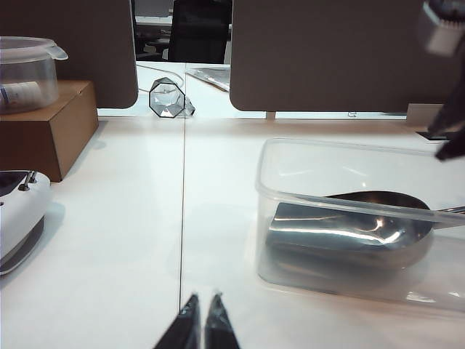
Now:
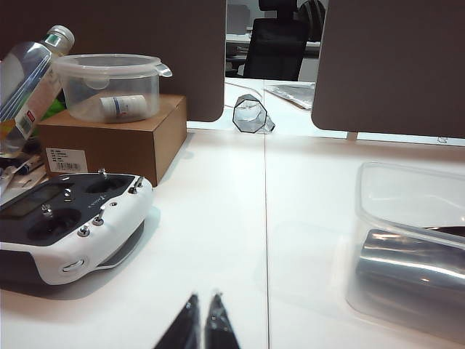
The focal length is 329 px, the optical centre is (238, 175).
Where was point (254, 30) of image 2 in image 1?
[175, 13]
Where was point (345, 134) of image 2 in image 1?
[264, 114]
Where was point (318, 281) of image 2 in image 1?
[232, 259]
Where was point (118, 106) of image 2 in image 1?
[5, 95]
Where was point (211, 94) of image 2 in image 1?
[122, 79]
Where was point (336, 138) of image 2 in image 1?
[256, 119]
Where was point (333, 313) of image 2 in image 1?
[245, 287]
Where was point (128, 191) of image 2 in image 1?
[18, 188]
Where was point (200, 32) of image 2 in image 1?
[102, 11]
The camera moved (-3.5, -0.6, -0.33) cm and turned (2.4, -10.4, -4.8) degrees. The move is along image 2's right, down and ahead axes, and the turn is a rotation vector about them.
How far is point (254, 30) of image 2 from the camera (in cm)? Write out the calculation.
Same point in image 1: (175, 13)
Lens distortion: small
Corrected for the turn = (175, 13) rotated by (-2.4, 10.4, 4.8) degrees = (249, 30)
Disparity in x = 249 − 254 = -5 px, too small to triangulate
Depth by eye ≈ 225.2 cm
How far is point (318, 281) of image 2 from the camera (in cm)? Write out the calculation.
Same point in image 1: (232, 259)
Lens distortion: small
Corrected for the turn = (232, 259) rotated by (-2.4, 10.4, 4.8) degrees = (285, 277)
Disparity in x = 285 − 318 = -33 px
Pixels from centre = 285 − 238 = 47 px
Depth = (focal length × move right − pixels from centre × move ahead) ÷ disparity = (329 × (-3.5) − 47 × (-0.33)) ÷ (-33) = (-1151.5 − (-15.51)) ÷ (-33) = -1135.99 ÷ (-33) = 34.4 cm
